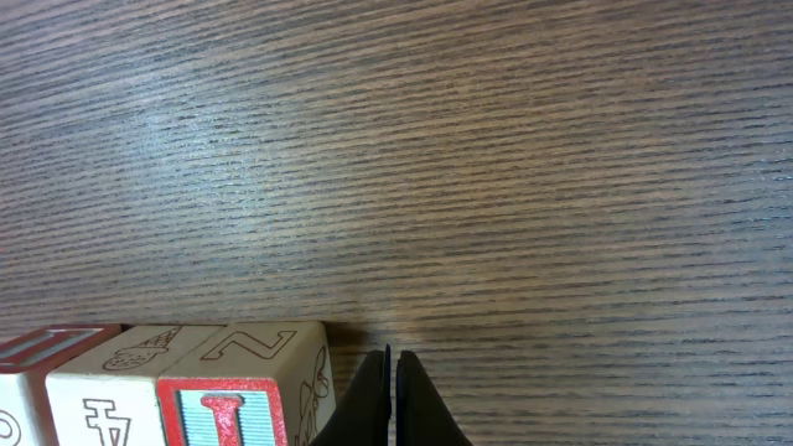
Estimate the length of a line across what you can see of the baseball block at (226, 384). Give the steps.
Actual size ~ 4.2 cm
Edge pixels: (157, 384), (332, 384)
Apparent size = 332 - 157 = 175 px
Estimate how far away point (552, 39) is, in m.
0.093
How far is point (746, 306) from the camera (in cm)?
9.4
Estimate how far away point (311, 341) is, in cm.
10.3
